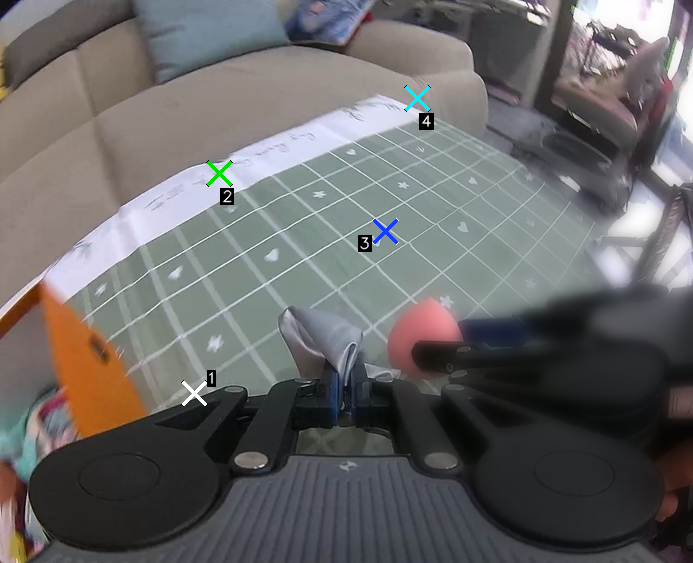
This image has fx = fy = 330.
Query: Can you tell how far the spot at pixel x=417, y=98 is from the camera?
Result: 0.65m, roughly.
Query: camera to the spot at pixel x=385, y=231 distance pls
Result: Approximately 0.33m.
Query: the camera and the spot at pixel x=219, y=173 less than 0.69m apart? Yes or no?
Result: yes
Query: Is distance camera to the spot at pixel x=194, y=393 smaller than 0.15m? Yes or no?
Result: no
